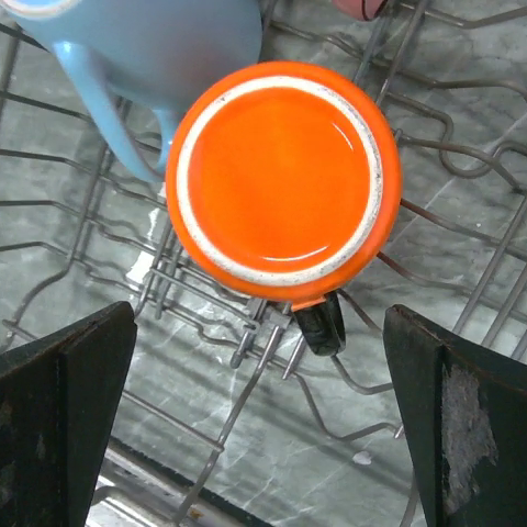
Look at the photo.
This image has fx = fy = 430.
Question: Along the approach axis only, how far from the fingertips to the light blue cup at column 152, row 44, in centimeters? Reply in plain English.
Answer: The approach depth from the fingertips to the light blue cup at column 152, row 44 is about 8.4 cm.

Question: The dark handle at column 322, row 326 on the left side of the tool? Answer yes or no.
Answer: no

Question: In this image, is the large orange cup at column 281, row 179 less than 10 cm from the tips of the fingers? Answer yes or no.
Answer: yes

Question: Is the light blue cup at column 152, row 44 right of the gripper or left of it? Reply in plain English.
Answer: In this image, the light blue cup at column 152, row 44 sits on the gripper's left.

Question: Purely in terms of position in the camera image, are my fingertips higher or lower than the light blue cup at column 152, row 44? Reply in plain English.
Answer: In the camera image, the fingertips appear lower than the light blue cup at column 152, row 44.

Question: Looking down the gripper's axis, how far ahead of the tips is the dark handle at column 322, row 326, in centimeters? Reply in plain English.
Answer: Moving straight along its axis, the tool tip reaches the level of the dark handle at column 322, row 326 after 0.6 cm.

